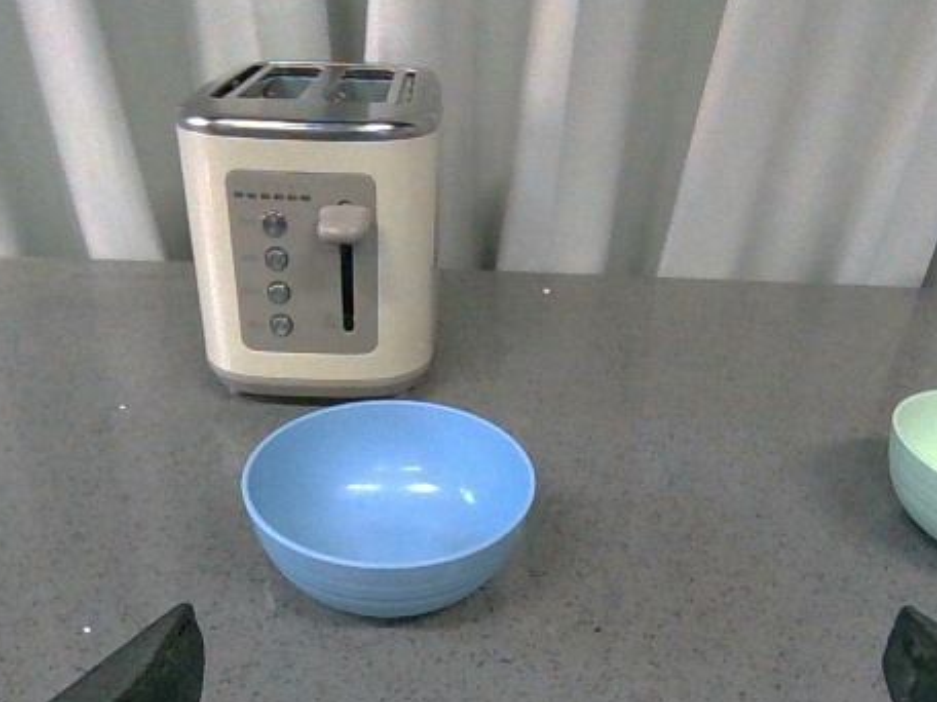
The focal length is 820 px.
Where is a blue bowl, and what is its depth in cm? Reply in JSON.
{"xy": [385, 503], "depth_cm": 43.4}
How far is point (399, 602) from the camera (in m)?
0.342
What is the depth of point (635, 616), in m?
0.383
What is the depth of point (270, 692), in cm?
33.8
